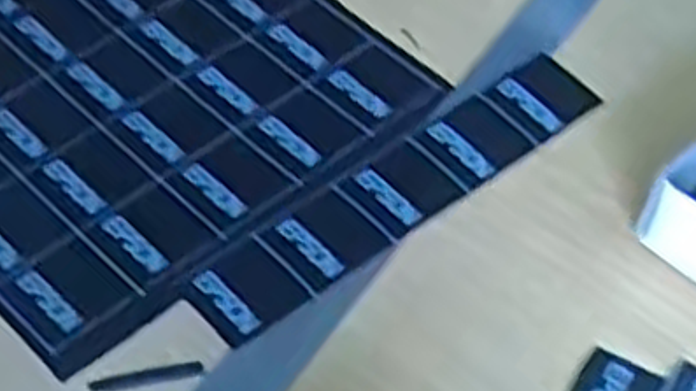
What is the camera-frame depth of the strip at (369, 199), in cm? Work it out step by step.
Edges: (204, 319), (574, 77)
Physical size across the view ≈ 17.9 cm
Size in the image = √((574 - 204)² + (319 - 77)²) = 442 px
Focal length ≈ 1150 px
Distance = focal length · physical size / size in the image = 1150 · 17.9 / 442 = 46.6 cm
